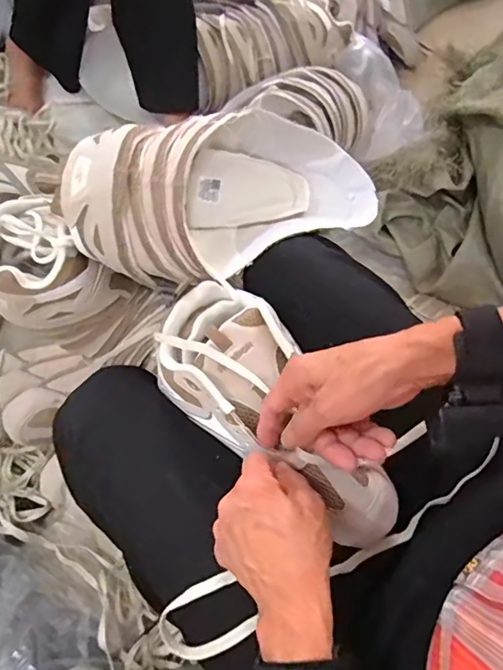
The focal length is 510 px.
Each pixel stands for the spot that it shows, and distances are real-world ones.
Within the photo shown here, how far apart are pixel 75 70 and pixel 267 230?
720 millimetres

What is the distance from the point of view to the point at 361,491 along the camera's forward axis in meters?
0.38

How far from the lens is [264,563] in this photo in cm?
31.1

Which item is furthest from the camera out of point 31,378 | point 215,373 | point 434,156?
point 434,156

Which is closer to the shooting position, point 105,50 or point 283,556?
point 283,556

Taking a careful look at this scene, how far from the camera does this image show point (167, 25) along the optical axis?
0.83 m

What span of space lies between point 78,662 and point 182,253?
475 mm

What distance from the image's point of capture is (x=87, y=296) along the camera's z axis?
50.5 cm

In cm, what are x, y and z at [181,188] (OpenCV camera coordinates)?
(-5.9, -12.3, 42.5)

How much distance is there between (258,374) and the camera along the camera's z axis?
1.309ft

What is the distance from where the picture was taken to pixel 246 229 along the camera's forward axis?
516 millimetres

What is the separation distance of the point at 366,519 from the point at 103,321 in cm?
32.8

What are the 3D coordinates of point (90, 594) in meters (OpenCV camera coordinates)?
(-0.209, 0.337, 0.656)

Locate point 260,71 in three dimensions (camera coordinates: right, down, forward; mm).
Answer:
(15, -472, 906)

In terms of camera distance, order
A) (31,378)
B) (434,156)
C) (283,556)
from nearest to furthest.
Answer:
(283,556), (31,378), (434,156)

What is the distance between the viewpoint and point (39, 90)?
100.6 centimetres

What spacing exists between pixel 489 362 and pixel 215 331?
0.20 metres

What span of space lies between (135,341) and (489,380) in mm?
361

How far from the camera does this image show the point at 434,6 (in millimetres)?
1086

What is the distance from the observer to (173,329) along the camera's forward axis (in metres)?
0.44

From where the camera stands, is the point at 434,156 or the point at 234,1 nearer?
the point at 434,156

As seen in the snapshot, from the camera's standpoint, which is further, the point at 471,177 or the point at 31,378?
the point at 471,177

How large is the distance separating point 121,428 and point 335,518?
7.10 inches
